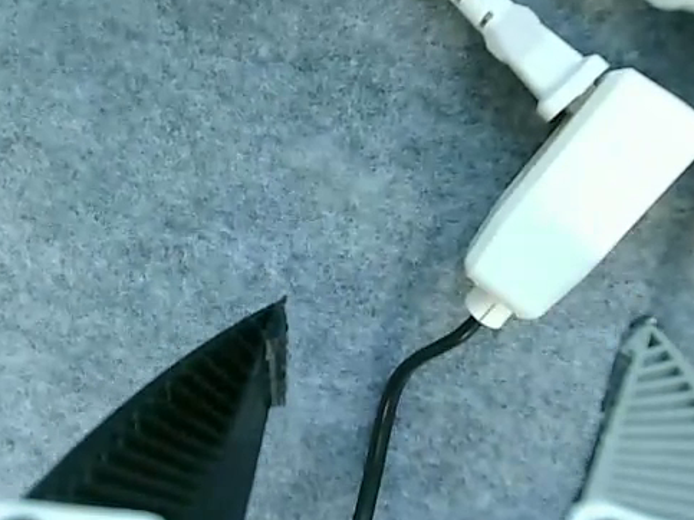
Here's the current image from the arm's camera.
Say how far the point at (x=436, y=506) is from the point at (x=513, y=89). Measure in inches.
4
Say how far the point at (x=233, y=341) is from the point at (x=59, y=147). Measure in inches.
4
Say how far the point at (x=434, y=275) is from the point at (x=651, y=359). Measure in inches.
3
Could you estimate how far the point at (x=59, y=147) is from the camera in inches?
7
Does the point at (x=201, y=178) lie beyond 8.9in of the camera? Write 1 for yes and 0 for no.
0
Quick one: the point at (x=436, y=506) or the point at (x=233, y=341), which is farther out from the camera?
point at (x=436, y=506)
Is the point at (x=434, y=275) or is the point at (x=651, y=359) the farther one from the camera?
point at (x=434, y=275)
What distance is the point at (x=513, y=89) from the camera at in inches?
6
